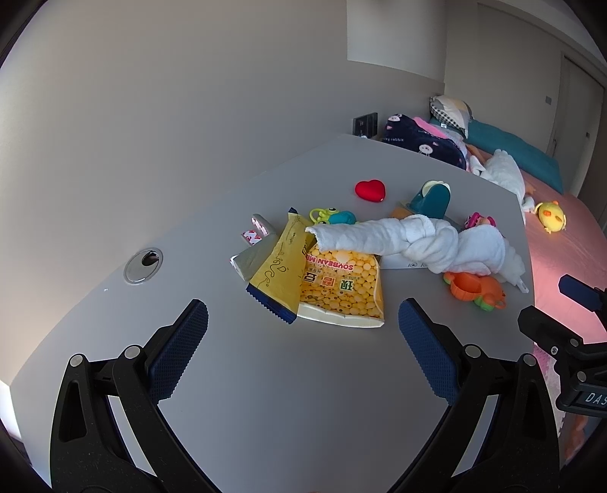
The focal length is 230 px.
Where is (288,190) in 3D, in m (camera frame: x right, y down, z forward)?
(-0.026, -0.084, 0.368)

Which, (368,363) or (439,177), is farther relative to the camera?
(439,177)

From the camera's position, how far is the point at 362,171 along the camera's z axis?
414 millimetres

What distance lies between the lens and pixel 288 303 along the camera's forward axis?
0.179 m

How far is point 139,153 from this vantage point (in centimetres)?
22.2

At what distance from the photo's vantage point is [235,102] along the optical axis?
0.303m

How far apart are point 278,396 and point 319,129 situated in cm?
51.9

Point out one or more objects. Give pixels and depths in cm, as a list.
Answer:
- tabletop (266,398): 14.9 cm
- soybean bag (342,288): 21.1 cm
- white towel (410,243): 20.3 cm

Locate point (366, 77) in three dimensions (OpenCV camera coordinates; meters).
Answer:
(0.186, -0.499, 0.561)

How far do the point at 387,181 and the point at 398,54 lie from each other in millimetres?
763

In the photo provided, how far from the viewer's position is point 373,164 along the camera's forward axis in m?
0.440

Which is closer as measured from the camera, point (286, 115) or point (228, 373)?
point (228, 373)

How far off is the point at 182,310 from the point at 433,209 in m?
0.319

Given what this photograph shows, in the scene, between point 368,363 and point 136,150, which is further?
point 136,150

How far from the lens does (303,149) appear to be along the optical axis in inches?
19.12

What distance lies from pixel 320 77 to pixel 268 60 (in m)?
0.160

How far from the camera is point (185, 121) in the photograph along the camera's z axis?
0.842 feet

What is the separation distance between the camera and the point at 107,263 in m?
0.233
